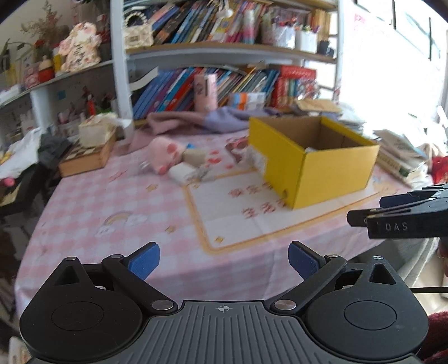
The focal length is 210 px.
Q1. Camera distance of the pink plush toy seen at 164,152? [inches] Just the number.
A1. 17.9

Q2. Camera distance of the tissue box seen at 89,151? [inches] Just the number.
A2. 19.9

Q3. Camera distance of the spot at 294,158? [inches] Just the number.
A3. 13.5

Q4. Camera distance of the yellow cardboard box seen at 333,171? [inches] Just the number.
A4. 14.1

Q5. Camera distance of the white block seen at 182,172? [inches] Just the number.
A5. 17.6

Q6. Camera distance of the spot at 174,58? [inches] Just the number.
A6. 31.3

